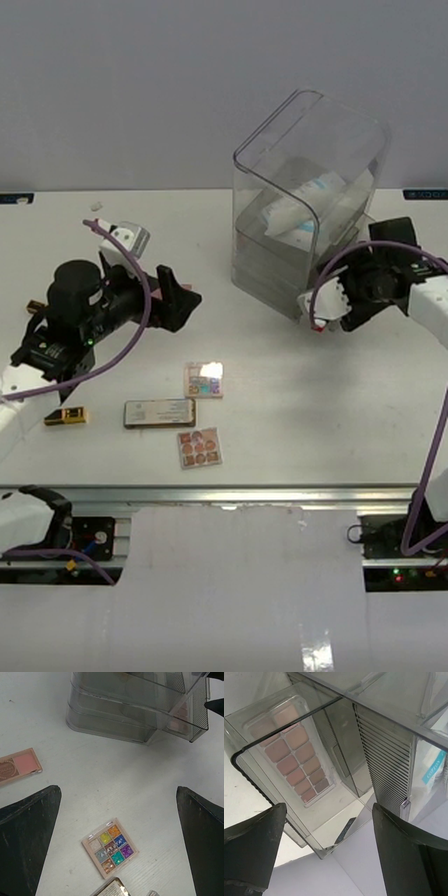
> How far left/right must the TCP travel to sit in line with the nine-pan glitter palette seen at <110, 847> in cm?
left by 1.8 centimetres
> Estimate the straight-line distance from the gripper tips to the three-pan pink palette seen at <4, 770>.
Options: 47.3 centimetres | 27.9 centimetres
27.9 centimetres
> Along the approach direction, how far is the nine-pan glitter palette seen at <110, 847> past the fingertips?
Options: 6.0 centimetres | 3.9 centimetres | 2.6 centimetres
3.9 centimetres
